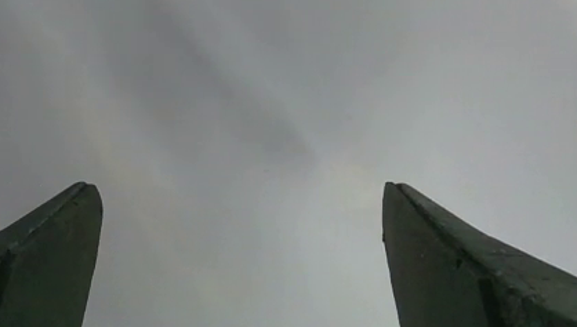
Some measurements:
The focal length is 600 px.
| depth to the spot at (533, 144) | 19.8 cm |
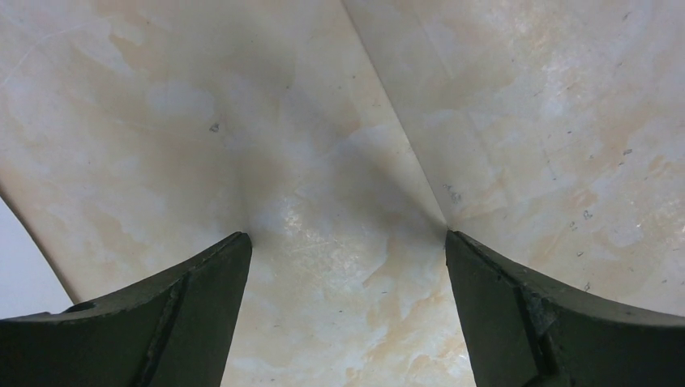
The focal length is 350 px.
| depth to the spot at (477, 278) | 11.4 cm |
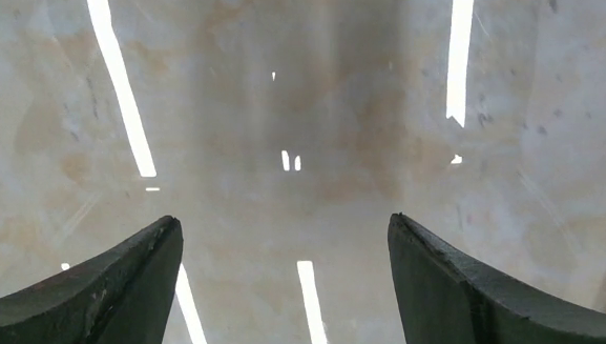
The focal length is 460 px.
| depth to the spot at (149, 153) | 17.7 cm |
